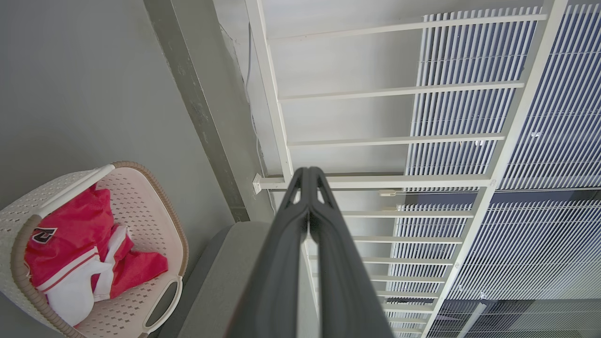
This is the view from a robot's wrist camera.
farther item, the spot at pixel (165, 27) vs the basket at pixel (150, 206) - the spot at pixel (165, 27)
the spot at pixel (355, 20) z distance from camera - 82.9 centimeters
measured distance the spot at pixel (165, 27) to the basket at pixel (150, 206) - 47.1 centimeters
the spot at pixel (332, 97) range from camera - 78.4 centimeters
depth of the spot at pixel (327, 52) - 92.4 centimeters
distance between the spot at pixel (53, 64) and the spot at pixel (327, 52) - 82.3 centimeters
